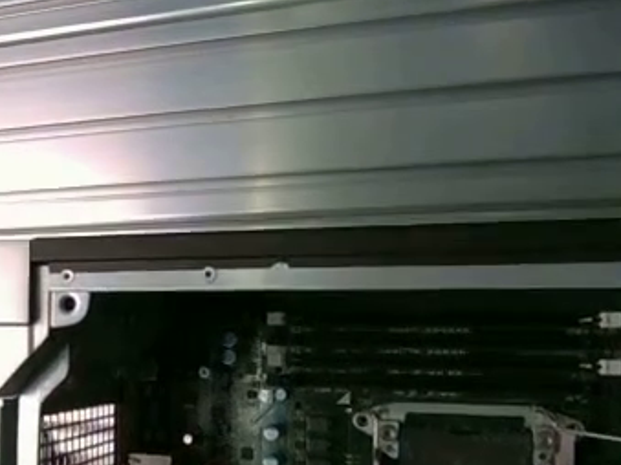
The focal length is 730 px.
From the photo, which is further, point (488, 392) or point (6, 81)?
point (6, 81)

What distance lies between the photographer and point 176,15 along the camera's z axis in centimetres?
38.8

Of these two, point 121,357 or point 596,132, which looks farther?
point 596,132

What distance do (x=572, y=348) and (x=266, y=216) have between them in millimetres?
149

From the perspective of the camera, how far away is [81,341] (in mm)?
228

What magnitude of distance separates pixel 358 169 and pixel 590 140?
100 mm

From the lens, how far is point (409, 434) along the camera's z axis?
0.313 metres

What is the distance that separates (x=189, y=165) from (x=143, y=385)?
117 mm

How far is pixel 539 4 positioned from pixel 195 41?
0.163 metres

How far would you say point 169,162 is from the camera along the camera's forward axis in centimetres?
37.5

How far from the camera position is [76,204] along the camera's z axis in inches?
14.94

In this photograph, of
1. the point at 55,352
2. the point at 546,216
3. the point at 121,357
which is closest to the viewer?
the point at 55,352

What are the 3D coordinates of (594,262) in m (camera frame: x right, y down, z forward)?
(0.068, 0.008, 0.188)

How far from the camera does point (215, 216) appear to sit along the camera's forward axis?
0.366 m

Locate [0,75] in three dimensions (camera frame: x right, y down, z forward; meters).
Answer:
(-0.174, -0.089, 0.401)

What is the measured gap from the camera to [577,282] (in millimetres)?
187

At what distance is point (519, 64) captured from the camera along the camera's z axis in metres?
0.353

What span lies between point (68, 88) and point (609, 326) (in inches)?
11.37

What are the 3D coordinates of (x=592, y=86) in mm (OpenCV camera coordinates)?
(121, -62, 346)

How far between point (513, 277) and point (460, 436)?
142mm

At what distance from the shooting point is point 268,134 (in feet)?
1.209

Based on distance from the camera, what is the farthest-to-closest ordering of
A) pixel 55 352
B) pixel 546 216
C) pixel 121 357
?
pixel 546 216, pixel 121 357, pixel 55 352
